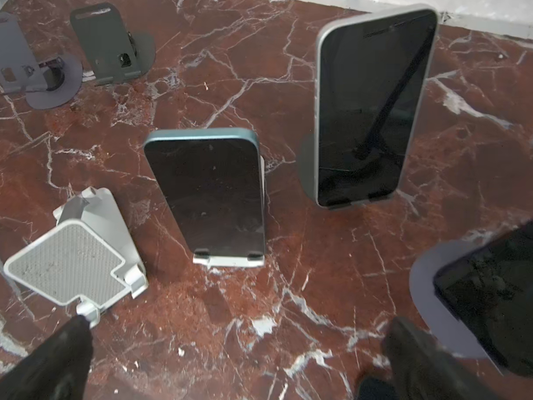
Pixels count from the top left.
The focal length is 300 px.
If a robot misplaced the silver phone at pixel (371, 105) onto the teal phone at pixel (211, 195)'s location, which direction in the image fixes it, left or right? right
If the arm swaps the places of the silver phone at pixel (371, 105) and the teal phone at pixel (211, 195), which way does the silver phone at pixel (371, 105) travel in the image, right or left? left
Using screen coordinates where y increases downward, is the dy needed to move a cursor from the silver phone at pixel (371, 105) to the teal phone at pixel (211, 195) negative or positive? positive
